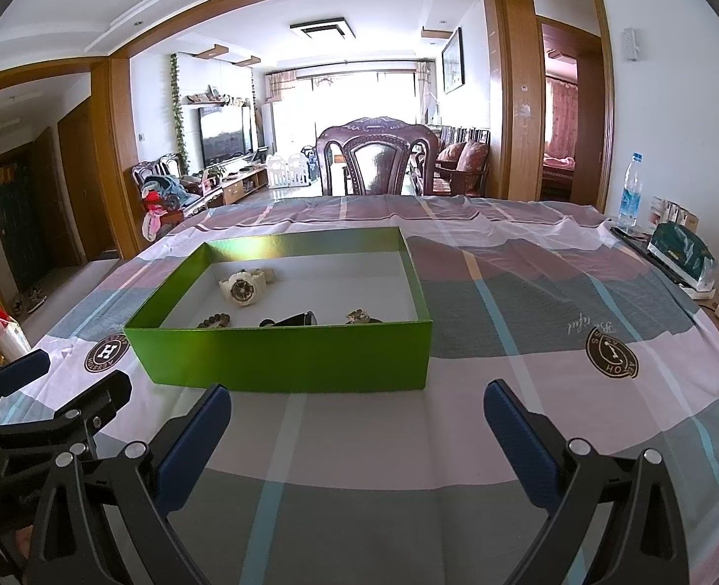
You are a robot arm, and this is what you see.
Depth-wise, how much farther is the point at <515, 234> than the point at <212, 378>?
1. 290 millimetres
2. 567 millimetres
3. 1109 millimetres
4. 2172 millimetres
1

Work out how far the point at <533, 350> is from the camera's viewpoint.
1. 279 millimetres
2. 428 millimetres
1

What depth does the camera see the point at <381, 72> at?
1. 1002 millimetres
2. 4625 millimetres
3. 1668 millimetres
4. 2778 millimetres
2

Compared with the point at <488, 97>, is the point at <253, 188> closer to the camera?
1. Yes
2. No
2

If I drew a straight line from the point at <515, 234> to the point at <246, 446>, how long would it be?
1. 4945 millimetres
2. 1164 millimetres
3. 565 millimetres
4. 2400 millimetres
3

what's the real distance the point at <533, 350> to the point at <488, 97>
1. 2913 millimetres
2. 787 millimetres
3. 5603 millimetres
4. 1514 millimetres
1

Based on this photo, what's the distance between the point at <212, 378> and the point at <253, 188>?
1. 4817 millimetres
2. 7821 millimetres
1

